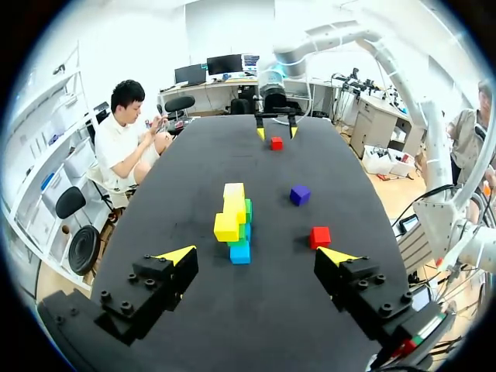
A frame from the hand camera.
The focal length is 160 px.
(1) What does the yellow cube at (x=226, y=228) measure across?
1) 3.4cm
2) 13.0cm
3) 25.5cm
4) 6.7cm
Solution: 1)
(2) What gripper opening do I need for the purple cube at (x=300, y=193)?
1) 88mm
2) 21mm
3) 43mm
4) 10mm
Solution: 3)
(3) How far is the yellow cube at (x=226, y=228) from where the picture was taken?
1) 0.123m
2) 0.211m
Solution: 2)
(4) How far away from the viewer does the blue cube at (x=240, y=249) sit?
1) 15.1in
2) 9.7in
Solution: 2)
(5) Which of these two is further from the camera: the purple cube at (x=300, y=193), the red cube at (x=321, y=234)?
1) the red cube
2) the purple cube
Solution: 2)
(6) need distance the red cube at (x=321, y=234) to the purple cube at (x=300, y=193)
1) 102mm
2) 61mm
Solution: 1)
